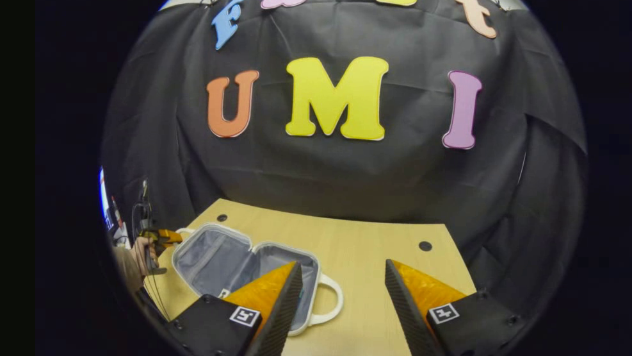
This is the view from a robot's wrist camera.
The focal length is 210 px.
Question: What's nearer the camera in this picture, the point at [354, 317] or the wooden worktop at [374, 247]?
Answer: point at [354, 317]

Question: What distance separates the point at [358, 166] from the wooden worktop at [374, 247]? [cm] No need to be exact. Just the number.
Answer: 34

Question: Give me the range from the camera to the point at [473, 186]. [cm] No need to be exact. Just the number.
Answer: 69

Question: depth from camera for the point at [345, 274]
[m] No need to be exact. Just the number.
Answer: 0.58

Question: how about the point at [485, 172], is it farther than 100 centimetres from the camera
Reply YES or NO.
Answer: NO

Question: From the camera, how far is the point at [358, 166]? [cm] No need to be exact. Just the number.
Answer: 77

